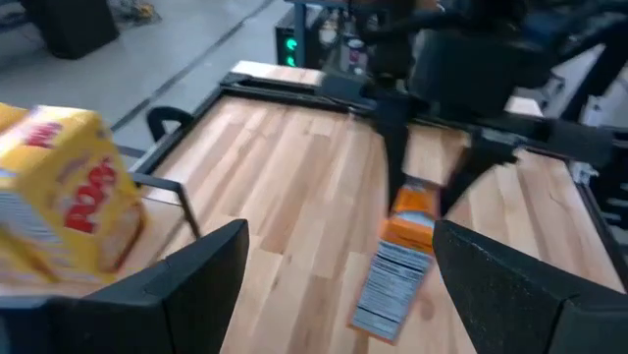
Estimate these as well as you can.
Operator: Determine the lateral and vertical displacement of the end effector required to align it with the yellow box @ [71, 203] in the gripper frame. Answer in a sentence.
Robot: The sideways and vertical offset from the gripper's axis to the yellow box @ [71, 203] is 0.172m to the left and 0.030m down.
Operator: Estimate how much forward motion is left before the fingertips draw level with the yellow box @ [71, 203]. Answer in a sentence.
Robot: The yellow box @ [71, 203] lies ahead of the gripper tips, along the gripper axis, by 0.092m.
